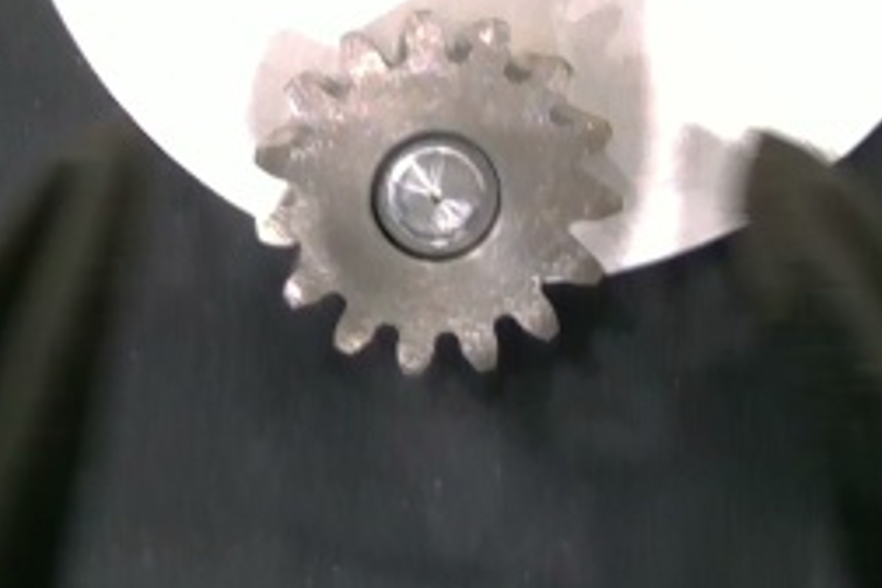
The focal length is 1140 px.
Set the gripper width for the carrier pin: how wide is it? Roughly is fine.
14 mm
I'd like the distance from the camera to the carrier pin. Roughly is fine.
126 mm
